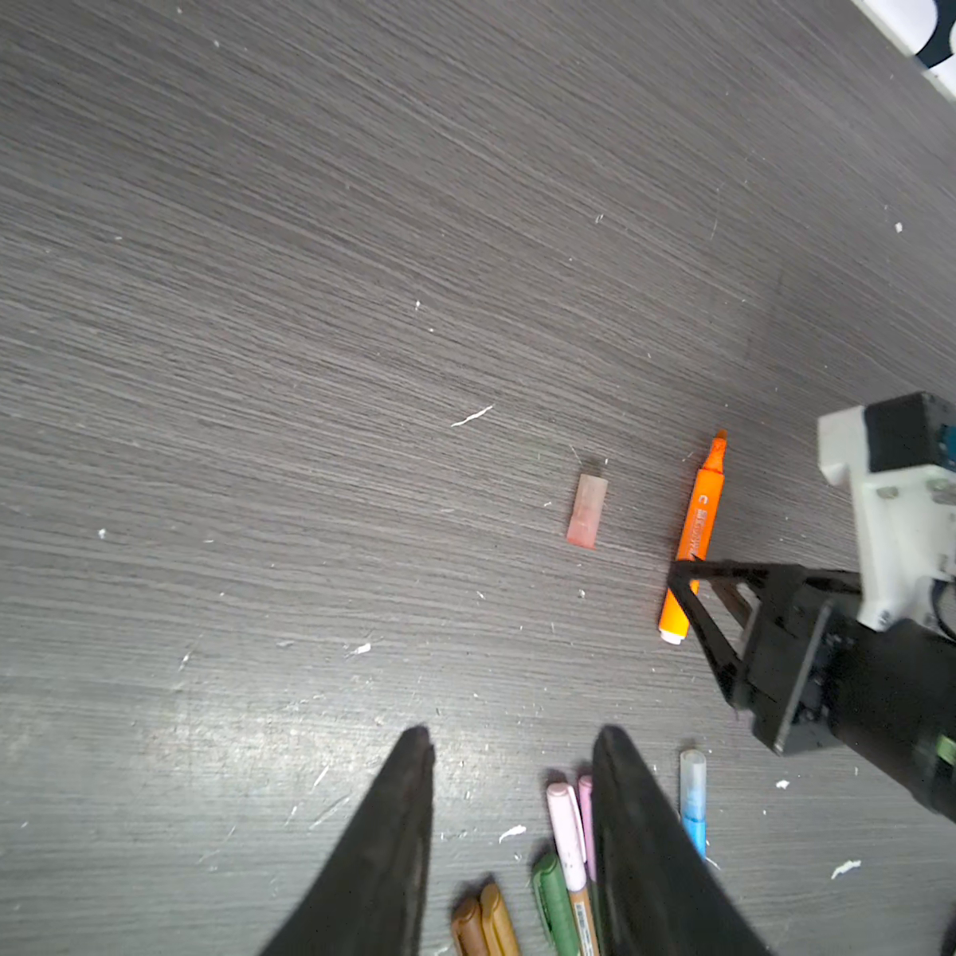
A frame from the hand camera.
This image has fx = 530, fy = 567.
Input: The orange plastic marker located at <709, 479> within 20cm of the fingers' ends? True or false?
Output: False
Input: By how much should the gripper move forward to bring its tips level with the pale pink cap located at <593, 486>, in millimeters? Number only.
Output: 189
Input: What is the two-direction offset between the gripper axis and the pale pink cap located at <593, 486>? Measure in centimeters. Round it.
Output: 5 to the right, 5 down
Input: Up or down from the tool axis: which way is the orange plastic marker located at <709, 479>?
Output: down
